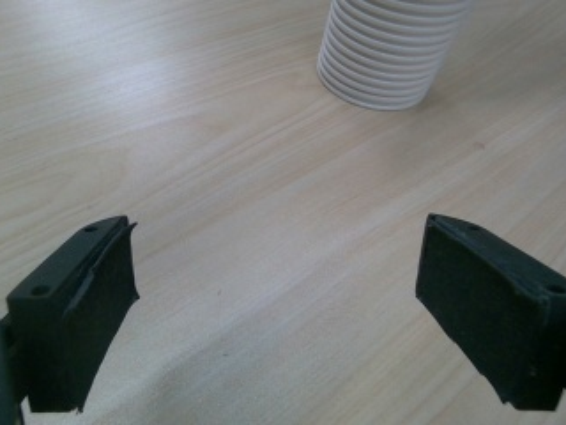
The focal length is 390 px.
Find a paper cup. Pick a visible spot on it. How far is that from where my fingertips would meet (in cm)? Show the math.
Where the fingertips would meet: pixel (271, 238), depth ~ 11.4 cm
Paper cup: pixel (388, 36), depth ~ 19.9 cm
Ahead = object depth - fingertip depth = 19.9 - 11.4 = 8.5 cm
Right of the fingertips ~ 6.8 cm
Down from the fingertips ~ -10.0 cm
Total distance = sqrt(ahead**2 + right**2 + down**2) = sqrt(8.5**2 + 6.8**2 + (-10.0)**2) = 14.8 cm
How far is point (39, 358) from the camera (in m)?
0.06
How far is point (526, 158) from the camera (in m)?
0.22
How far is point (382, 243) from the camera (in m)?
0.17
